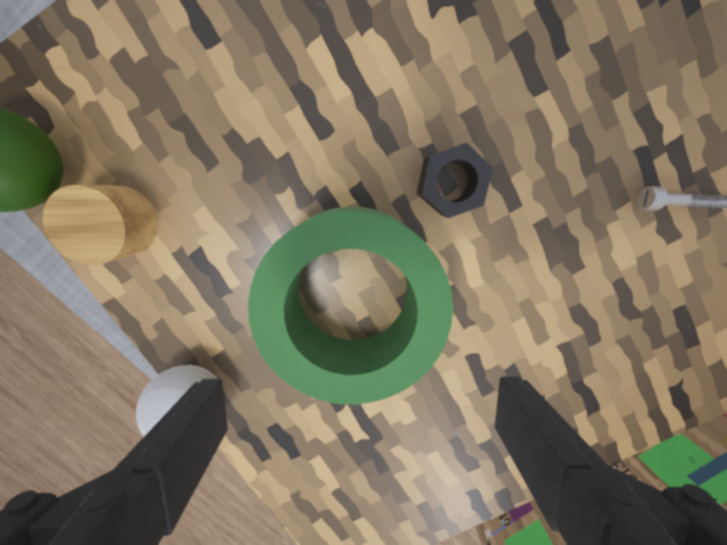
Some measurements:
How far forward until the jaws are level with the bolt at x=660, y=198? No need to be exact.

11 centimetres

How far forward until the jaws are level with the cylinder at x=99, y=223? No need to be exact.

10 centimetres

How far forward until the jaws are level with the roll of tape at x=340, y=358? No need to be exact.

10 centimetres

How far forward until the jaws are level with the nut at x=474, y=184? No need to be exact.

11 centimetres

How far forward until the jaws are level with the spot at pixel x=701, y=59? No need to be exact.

13 centimetres

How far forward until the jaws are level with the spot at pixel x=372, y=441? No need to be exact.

13 centimetres

